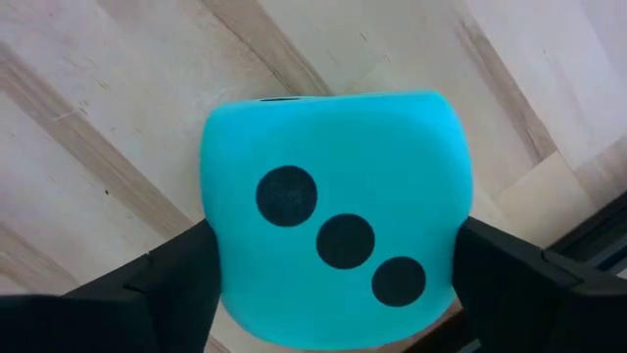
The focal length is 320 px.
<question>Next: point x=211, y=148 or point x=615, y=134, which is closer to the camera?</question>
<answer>point x=211, y=148</answer>
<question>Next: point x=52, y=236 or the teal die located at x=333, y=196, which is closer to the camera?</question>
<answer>the teal die located at x=333, y=196</answer>
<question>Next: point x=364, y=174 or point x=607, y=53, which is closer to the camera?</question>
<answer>point x=364, y=174</answer>
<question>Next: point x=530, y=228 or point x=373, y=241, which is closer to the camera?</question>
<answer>point x=373, y=241</answer>
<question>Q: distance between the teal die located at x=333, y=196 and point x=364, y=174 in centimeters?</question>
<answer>about 1.0 cm</answer>
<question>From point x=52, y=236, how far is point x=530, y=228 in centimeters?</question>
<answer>about 26.4 cm</answer>
